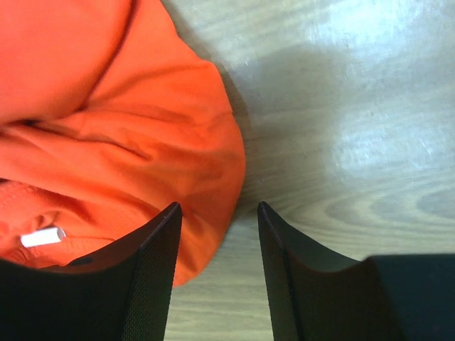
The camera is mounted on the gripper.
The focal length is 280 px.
> Turning the picture 90 degrees clockwise into portrait, which half would hold the t-shirt located at (107, 142), the top or bottom?
(a) top (b) bottom
a
> Would cropping away the left half of this picture keep the small white tag located at (43, 236) in view?
(a) yes (b) no
b
